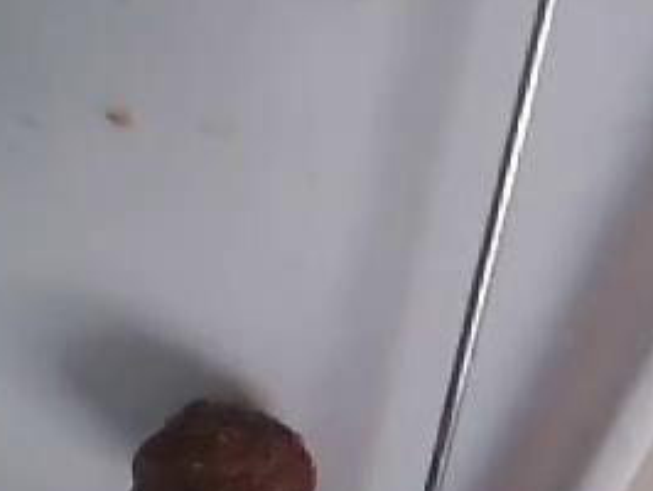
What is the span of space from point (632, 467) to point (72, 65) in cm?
10.1

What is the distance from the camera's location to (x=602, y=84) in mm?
165

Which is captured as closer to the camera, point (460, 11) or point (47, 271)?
point (460, 11)

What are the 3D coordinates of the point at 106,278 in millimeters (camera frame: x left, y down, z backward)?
(33, 5, -192)

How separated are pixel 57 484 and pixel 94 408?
0.053 feet

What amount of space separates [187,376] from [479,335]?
47 mm

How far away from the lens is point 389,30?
170mm

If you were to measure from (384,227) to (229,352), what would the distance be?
0.107ft

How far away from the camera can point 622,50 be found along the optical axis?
0.534 feet

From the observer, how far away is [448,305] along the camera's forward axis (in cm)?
18.0

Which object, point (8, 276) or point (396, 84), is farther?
point (8, 276)

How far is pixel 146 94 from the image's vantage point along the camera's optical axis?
0.597 feet

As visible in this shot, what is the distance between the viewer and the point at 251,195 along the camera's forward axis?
0.599 feet

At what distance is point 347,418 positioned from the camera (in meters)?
0.190

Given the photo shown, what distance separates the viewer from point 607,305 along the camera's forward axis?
6.82 inches

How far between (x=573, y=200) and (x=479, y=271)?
0.057 ft

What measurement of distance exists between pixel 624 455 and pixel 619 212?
3.6cm

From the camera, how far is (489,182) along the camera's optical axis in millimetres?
173

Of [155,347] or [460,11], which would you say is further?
[155,347]

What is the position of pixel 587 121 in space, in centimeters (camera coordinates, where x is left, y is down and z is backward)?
(-3.6, -1.7, -16.7)

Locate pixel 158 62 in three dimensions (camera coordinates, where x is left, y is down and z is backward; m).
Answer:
(0.024, -0.026, -0.180)
